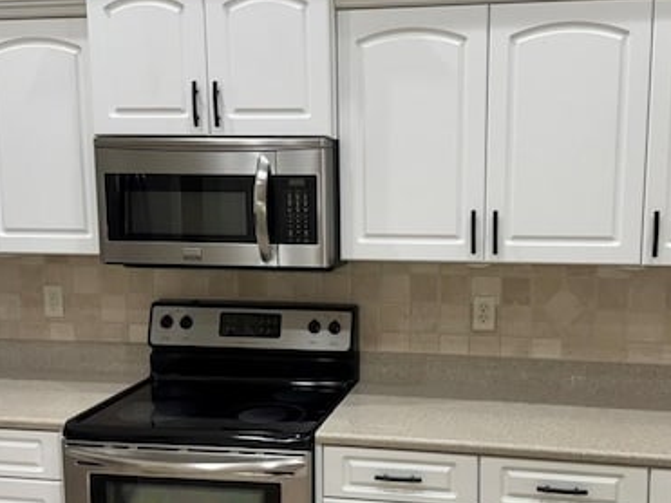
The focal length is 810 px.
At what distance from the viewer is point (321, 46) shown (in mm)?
2246

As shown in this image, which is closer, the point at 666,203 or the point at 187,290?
the point at 666,203

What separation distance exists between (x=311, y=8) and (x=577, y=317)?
123 centimetres

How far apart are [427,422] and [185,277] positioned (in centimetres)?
104

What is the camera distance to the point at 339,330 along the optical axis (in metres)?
2.60

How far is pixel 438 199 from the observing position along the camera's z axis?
89.8 inches

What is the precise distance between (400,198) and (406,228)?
0.29 feet

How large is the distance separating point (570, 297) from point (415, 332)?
1.69 feet

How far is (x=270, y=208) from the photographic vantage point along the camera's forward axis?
2.29 metres

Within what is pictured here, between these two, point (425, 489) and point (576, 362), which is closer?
point (425, 489)

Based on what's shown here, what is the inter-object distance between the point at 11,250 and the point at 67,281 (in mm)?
321

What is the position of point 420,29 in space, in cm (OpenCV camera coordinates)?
(24, -61, 225)

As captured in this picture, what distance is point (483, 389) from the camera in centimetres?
255

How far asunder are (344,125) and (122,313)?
112cm

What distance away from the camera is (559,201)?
2.20m

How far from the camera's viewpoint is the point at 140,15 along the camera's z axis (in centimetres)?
235

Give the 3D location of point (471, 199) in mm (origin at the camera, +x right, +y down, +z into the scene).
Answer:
(381, -144, 2257)

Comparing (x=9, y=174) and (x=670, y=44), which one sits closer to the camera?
(x=670, y=44)

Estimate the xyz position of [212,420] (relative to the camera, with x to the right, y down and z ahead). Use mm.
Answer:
(-343, 475, 2284)

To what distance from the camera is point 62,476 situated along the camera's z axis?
234cm

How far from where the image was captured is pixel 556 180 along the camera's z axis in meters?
2.19
